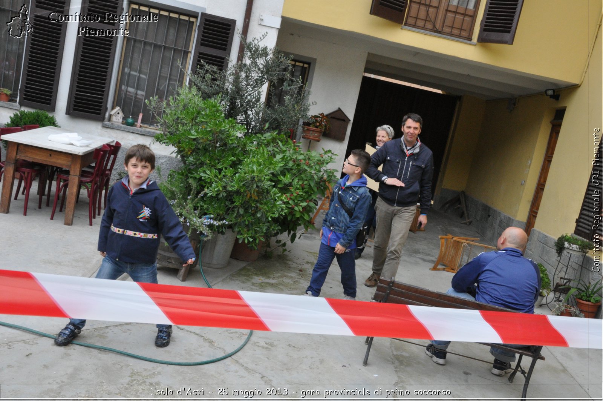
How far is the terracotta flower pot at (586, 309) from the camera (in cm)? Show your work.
Opposite edges: (576, 304), (600, 304)
Physical span ≈ 30.8 cm
Span in the image = 600 - 576 = 24 px
Focal length ≈ 510 px
Depth = focal length * physical span / span in the image = 510 * 30.8 / 24 = 654.5 cm
